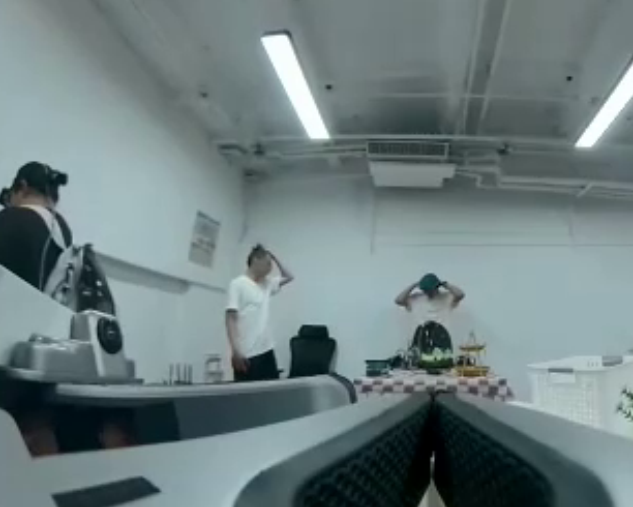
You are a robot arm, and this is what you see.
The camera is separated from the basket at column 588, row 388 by 0.53 m.
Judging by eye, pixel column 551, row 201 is 3.17 m from the camera.
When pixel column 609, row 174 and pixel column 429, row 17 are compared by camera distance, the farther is pixel column 609, row 174.
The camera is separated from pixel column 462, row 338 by 3.25 m.
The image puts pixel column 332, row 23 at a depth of 2.29 m.
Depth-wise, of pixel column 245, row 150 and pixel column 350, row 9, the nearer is pixel column 350, row 9.
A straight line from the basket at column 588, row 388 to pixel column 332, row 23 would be 2.92 m long.
